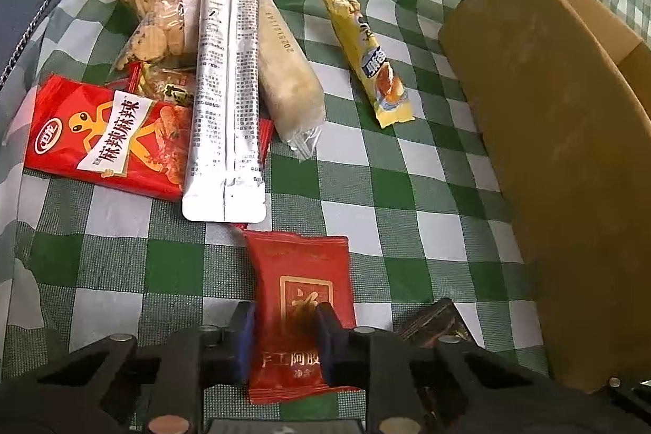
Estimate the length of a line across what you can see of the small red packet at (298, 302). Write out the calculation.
True span: about 7.3 cm
Opposite edges: (297, 234), (301, 399)
Span in pixels = sqrt((301 - 297)^2 + (399 - 234)^2) = 165 px
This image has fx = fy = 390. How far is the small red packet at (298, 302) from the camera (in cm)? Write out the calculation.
Distance = focal length * true span / span in pixels = 390 * 7.3 / 165 = 17.3 cm
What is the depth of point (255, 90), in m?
0.203
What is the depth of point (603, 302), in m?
0.175
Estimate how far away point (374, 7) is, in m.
0.333
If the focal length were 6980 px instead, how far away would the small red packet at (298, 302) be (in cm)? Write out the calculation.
Distance = focal length * true span / span in pixels = 6980 * 7.3 / 165 = 308.8 cm
